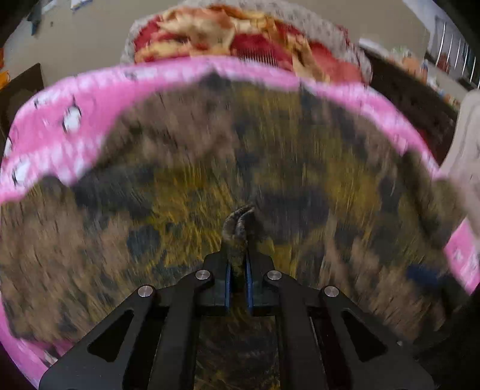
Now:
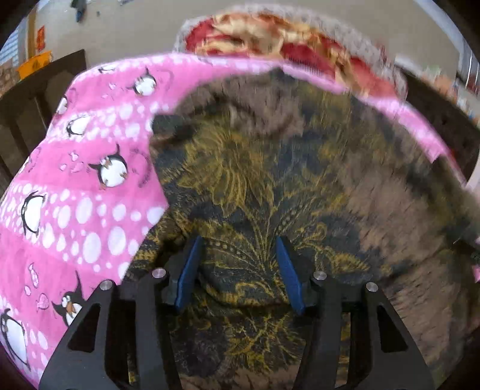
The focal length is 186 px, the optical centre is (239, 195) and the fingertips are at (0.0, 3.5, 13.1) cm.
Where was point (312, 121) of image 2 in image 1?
[248, 136]
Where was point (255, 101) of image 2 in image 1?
[178, 123]
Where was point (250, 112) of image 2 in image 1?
[170, 140]
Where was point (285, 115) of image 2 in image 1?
[213, 135]
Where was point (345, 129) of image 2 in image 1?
[290, 140]
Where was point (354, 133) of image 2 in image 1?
[302, 144]
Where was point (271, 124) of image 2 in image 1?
[196, 151]
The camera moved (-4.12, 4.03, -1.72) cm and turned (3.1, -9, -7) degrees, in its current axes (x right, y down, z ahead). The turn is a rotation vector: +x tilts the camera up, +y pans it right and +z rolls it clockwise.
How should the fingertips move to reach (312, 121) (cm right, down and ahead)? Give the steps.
Match in image 1: (248, 136)
Lens distortion: too large to triangulate
Estimated depth ≈ 18.4 cm
Right of the camera ≈ 8.2 cm
Down from the camera ≈ -8.3 cm
From the fingertips = (right, down, depth) - fingertips = (8.2, -8.3, 18.4) - (0.0, 3.5, 13.1) = (8.2, -11.8, 5.3) cm
If I closed now, would that point be between the fingertips? no
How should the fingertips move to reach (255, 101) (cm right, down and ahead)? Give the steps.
Match in image 1: (178, 123)
Lens distortion: too large to triangulate
Estimated depth ≈ 18.6 cm
Right of the camera ≈ 1.8 cm
Down from the camera ≈ -10.4 cm
From the fingertips = (right, down, depth) - fingertips = (1.8, -10.4, 18.6) - (0.0, 3.5, 13.1) = (1.8, -13.9, 5.5) cm
If I closed now, would that point be between the fingertips? no
